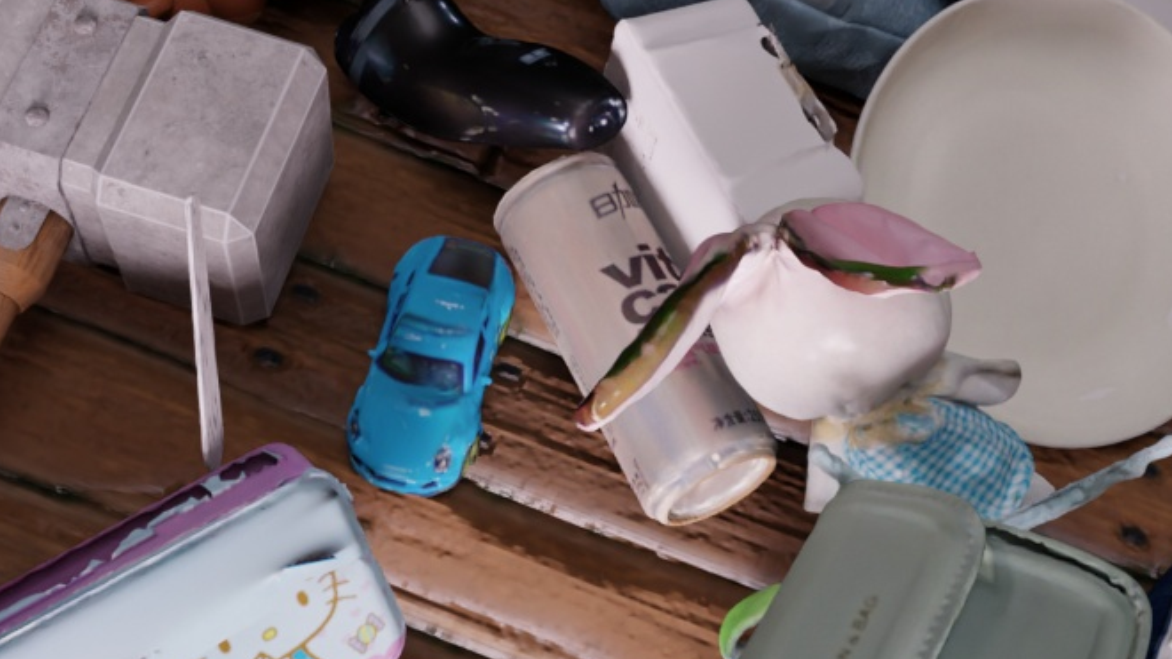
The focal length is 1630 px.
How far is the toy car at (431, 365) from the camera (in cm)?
59.7
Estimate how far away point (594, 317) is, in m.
0.572
